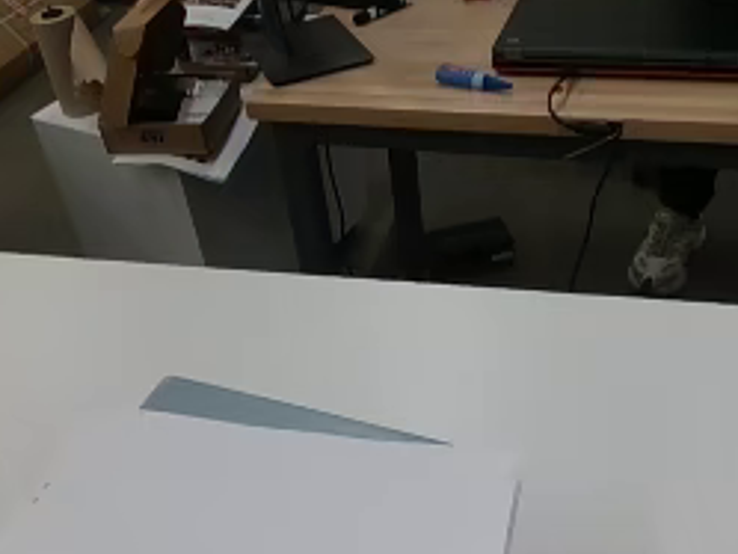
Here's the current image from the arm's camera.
(1) What distance separates pixel (57, 134) from the camera?
A) 1.83 metres
B) 1.07 metres
Solution: A) 1.83 metres
(2) What distance separates the white cover at (256, 534) from the camera?
A) 1.24 metres
B) 0.38 metres
C) 0.21 metres
D) 0.68 metres
Solution: B) 0.38 metres
(3) What distance separates pixel (683, 155) from the camera?
A) 0.55 metres
B) 1.18 metres
Solution: B) 1.18 metres
(4) What distance separates the desk at (389, 72) from the camera?
A) 0.72 metres
B) 2.48 metres
C) 1.34 metres
D) 0.39 metres
Solution: C) 1.34 metres
(5) What distance separates pixel (546, 220) from the camera?
A) 2.33 metres
B) 3.62 metres
Solution: A) 2.33 metres
(6) What distance separates pixel (532, 211) from the camera?
A) 2.36 metres
B) 1.10 metres
Solution: A) 2.36 metres
